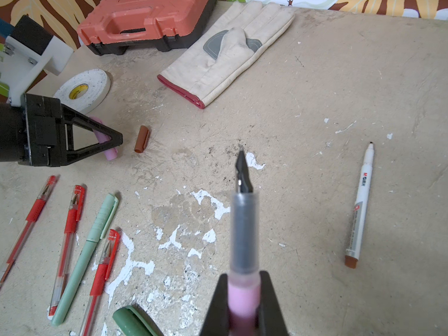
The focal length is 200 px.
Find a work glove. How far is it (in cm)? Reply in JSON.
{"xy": [249, 27], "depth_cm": 36.4}
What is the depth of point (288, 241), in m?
0.202
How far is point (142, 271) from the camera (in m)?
0.219
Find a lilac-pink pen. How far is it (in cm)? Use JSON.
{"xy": [243, 280], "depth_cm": 6.9}
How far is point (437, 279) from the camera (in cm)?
16.5
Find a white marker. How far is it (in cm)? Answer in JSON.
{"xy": [359, 211], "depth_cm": 19.1}
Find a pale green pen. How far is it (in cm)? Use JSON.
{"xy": [98, 231], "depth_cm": 24.2}
